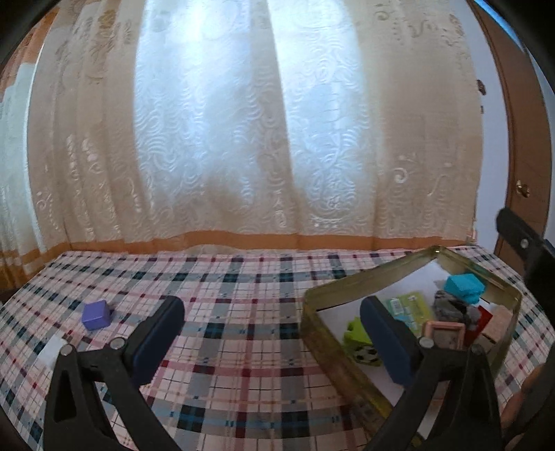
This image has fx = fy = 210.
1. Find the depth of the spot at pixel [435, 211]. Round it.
I'd say 34 centimeters.
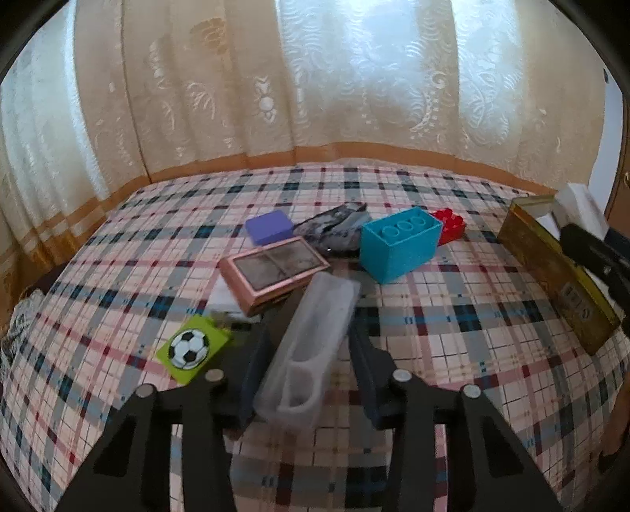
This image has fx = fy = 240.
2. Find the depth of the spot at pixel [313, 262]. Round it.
I'd say 15 centimeters.
